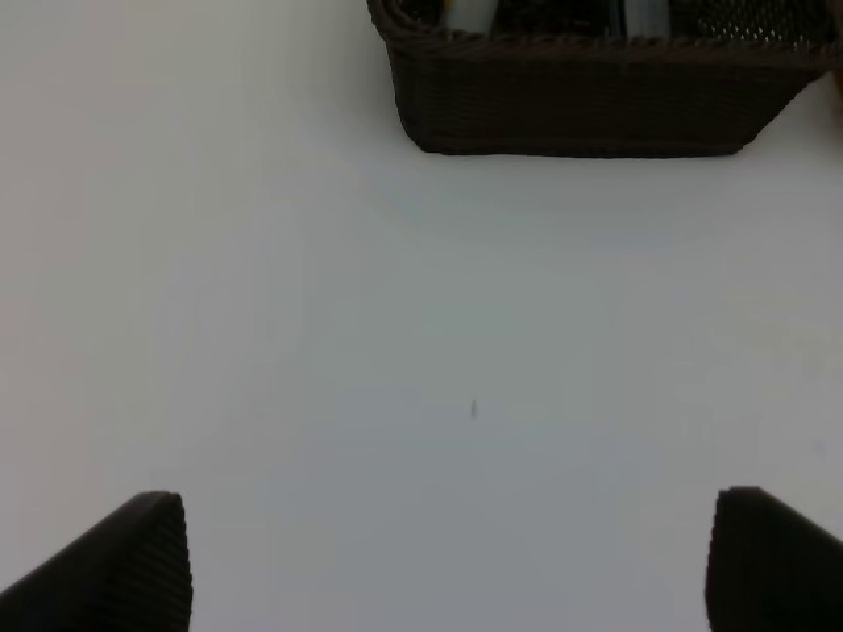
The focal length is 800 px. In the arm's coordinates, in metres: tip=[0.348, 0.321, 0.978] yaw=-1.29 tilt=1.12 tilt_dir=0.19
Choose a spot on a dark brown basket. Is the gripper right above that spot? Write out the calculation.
Dark brown basket: pixel (580, 98)
Where the gripper would land: below the image
Gap right in the image ≈ 0.117 m
Gap up in the image ≈ 0.351 m
Image right, in the arm's axes = (cos(yaw), sin(yaw)) = (cos(-1.29), sin(-1.29)) = (0.277, -0.961)
Image up, in the arm's axes = (-sin(yaw), cos(yaw)) = (0.961, 0.277)
Move = gap right * image right + gap up * image up = 0.117 * (0.277, -0.961) + 0.351 * (0.961, 0.277) = (0.370, -0.015) m
Goal = tip + move = (0.348, 0.321) + (0.370, -0.015) = (0.718, 0.306) m
Length of the move = sqrt(0.370^2 + (-0.015)^2) = 0.370 m
Lined up (within 0.02 m)? 0.370 >= 0.02, so no
